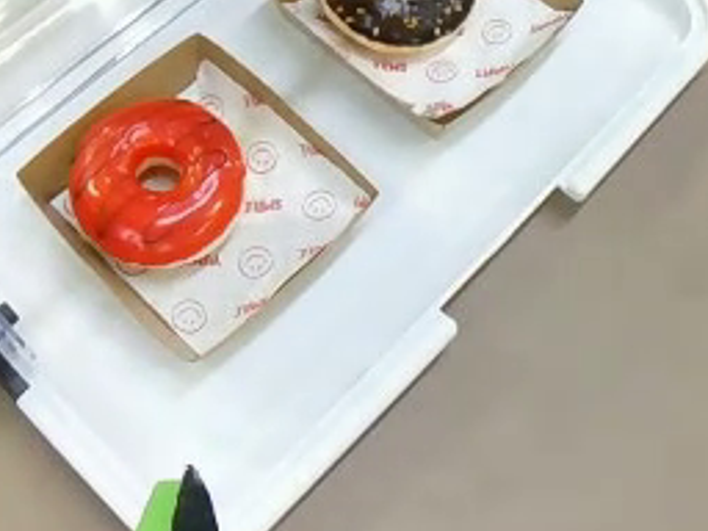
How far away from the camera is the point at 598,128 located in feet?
1.817

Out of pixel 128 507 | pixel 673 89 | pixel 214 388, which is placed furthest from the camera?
pixel 673 89

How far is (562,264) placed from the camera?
0.536 m

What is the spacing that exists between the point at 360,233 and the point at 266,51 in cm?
12.7

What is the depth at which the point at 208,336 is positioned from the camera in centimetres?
50.3

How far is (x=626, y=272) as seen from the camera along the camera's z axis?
0.536m

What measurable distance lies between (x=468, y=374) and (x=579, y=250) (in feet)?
0.314

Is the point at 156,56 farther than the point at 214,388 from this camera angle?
Yes

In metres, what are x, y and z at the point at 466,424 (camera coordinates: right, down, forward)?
(0.056, 0.081, 0.501)

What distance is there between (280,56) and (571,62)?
17.1 cm

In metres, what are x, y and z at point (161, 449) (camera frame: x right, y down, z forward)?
(-0.094, 0.091, 0.480)

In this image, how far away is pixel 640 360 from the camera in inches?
20.40

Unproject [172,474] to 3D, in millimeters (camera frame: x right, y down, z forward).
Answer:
(-88, 102, 474)

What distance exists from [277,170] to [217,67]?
6.9 cm

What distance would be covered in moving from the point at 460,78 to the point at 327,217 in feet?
0.377

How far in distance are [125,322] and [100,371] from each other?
0.095 feet

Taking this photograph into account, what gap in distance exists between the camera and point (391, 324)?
509mm

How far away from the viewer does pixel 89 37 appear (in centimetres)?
36.4

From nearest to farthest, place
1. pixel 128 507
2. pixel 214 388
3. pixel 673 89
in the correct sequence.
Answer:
pixel 128 507 < pixel 214 388 < pixel 673 89

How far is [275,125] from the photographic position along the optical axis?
0.542 metres

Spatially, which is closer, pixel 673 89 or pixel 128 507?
pixel 128 507

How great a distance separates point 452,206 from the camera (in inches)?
21.06
